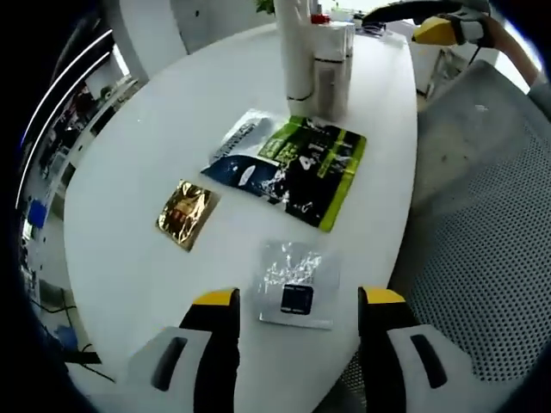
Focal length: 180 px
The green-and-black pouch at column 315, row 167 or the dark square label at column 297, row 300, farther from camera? green-and-black pouch
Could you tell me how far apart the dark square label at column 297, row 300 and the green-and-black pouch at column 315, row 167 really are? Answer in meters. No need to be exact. 0.12
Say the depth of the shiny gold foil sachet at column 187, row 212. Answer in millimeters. 164
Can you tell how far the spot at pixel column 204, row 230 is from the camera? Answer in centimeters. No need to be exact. 15
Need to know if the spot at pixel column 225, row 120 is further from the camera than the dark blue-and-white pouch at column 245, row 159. yep
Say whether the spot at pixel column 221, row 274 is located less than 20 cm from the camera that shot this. yep
